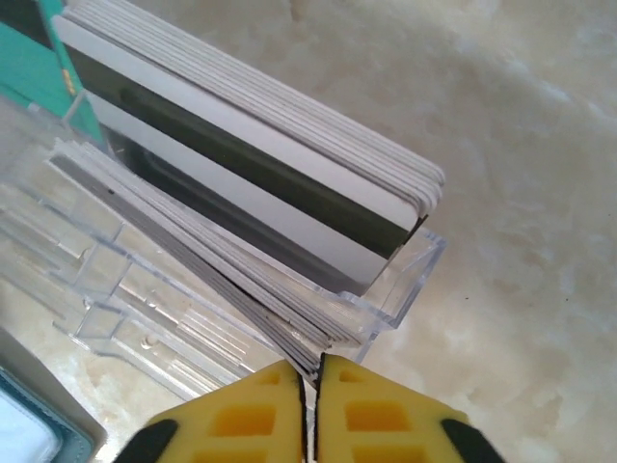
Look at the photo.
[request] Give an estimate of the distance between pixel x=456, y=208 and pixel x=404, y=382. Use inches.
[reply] Around 3.4 inches.
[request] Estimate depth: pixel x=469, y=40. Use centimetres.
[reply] Around 19.5 centimetres.
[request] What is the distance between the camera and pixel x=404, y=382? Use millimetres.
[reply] Around 175 millimetres.
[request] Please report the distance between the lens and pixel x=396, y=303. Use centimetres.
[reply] Around 17.9 centimetres.
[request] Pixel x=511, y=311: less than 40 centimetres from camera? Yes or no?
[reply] Yes.
